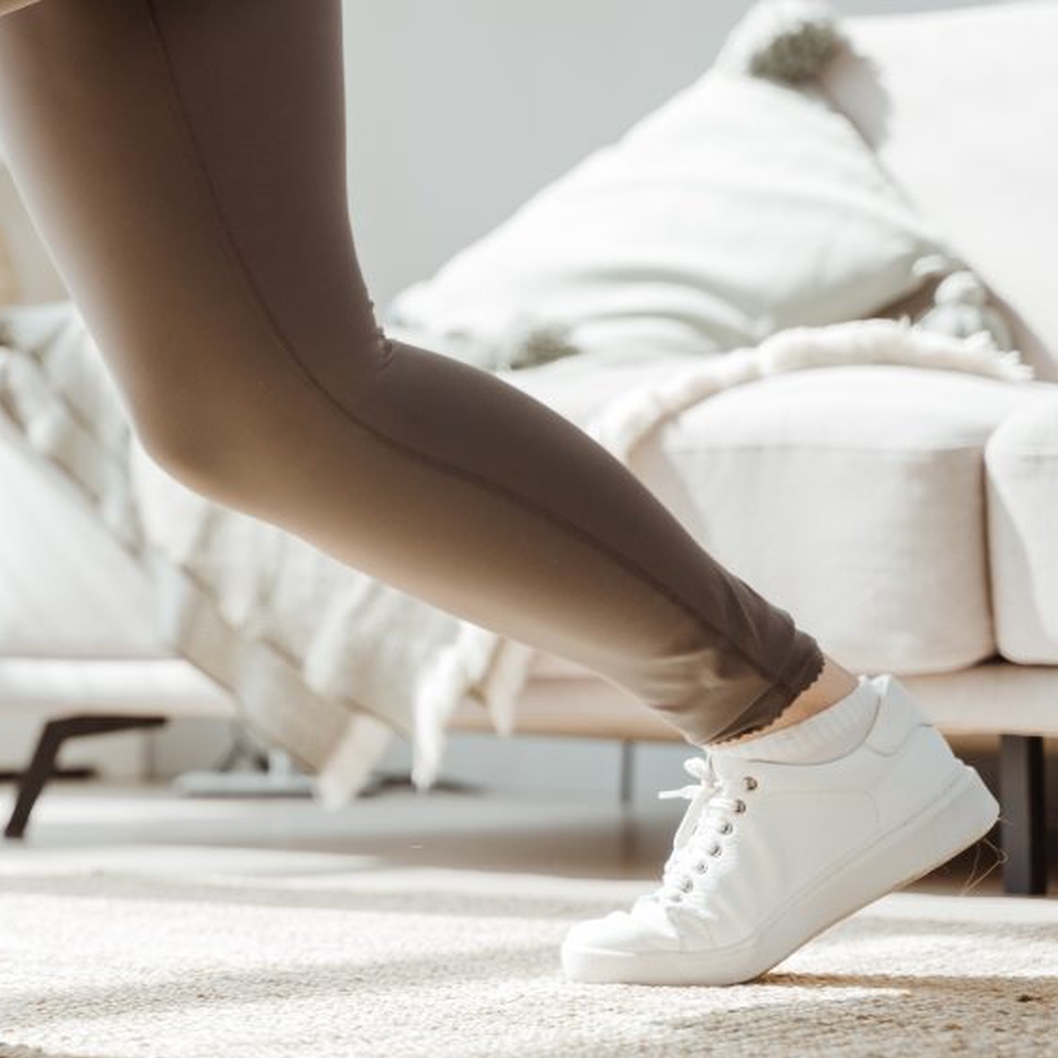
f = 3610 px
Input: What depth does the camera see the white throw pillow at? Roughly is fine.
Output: About 3.2 metres
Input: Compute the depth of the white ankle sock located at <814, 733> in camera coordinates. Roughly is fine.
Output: About 1.9 metres
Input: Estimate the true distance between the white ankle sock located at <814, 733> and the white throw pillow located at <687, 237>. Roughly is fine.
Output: About 1.4 metres
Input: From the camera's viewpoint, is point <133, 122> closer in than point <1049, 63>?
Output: Yes
